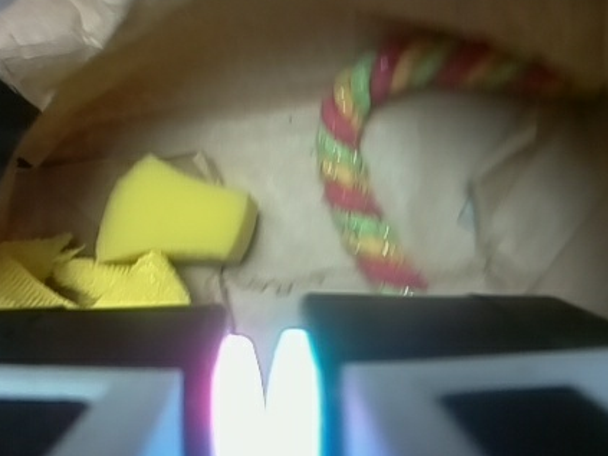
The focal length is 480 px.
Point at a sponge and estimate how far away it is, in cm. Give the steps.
Location: (187, 219)
Endpoints: (176, 259), (177, 169)
Size in the image = sqrt((177 - 176)^2 + (259 - 169)^2) = 90 px
True size ≈ 3.4 cm
Depth = focal length * true size / size in the image = 480 * 3.4 / 90 = 18.1 cm
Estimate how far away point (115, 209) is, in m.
0.183
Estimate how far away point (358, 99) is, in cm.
18.3
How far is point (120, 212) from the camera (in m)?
0.183
